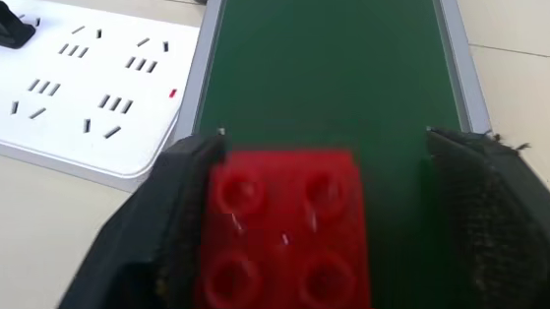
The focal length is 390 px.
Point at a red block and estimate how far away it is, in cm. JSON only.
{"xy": [286, 246], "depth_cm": 7.9}
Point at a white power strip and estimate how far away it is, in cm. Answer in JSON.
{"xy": [79, 83], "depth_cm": 19.4}
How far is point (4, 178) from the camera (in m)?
0.180
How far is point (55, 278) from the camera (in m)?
0.151
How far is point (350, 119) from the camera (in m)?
0.120
